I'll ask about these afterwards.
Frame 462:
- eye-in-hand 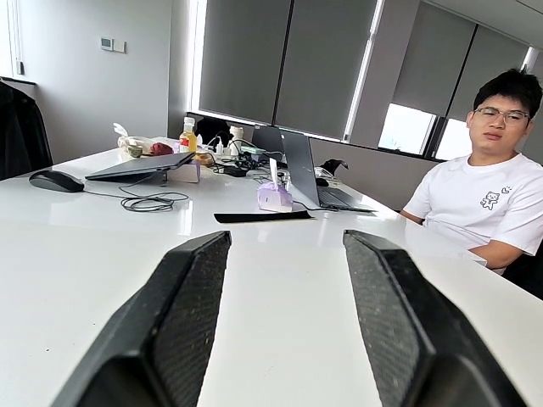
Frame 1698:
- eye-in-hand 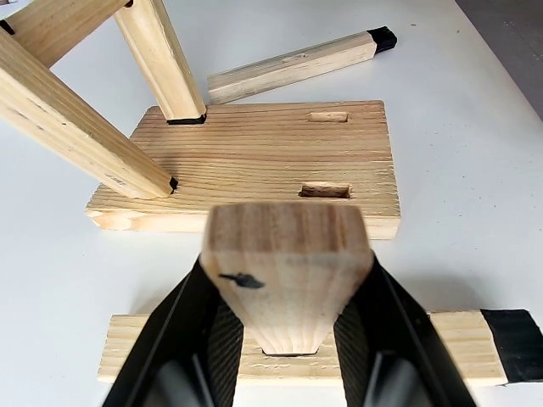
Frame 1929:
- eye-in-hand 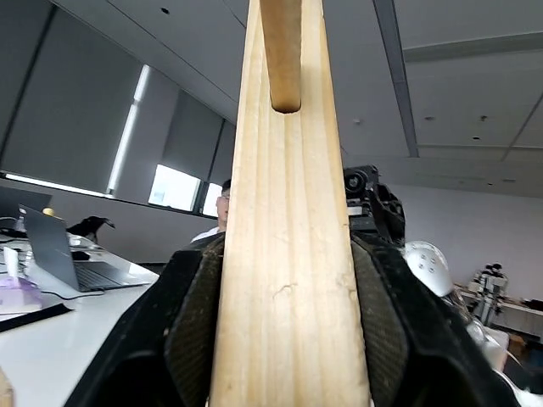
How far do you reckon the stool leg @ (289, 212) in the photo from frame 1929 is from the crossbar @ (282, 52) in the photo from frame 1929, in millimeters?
The straight-line distance between the stool leg @ (289, 212) in the photo from frame 1929 and the crossbar @ (282, 52) in the photo from frame 1929 is 49mm.
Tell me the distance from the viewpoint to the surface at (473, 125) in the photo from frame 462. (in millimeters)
Measured from the camera, the surface at (473, 125) in the photo from frame 462 is 890mm away.
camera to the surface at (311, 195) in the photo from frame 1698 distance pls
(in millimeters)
The distance from the camera to the surface at (311, 195) in the photo from frame 1698 is 178mm.
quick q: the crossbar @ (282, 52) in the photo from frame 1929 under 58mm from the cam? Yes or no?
no
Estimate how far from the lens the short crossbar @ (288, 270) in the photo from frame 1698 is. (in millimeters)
Along the camera's viewing axis, the short crossbar @ (288, 270) in the photo from frame 1698 is 57mm out.
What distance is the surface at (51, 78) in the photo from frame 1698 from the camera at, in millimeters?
The estimated depth of the surface at (51, 78) in the photo from frame 1698 from the camera is 115mm.
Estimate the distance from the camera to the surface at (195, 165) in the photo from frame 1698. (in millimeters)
The camera sees the surface at (195, 165) in the photo from frame 1698 at a depth of 194mm.
